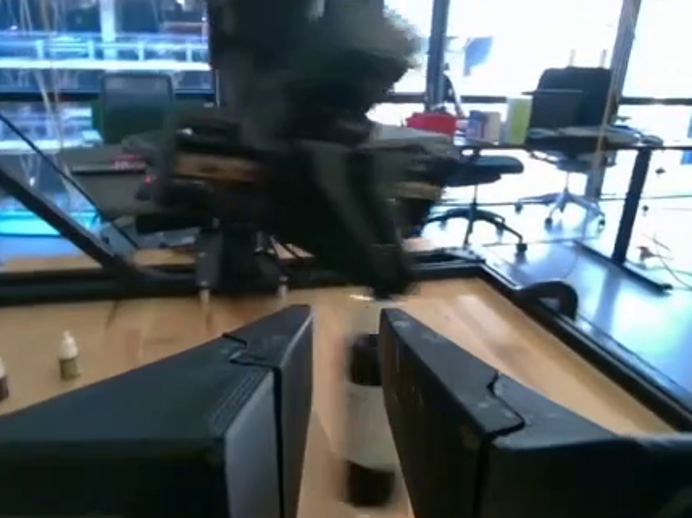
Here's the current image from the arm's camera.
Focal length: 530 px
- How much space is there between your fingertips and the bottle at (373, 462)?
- 13.2 centimeters.
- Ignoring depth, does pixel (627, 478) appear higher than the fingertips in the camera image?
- No.
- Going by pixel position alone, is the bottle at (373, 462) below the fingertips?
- Yes.
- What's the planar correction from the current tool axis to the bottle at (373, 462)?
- 1.8 centimeters to the right, 10.7 centimeters down.
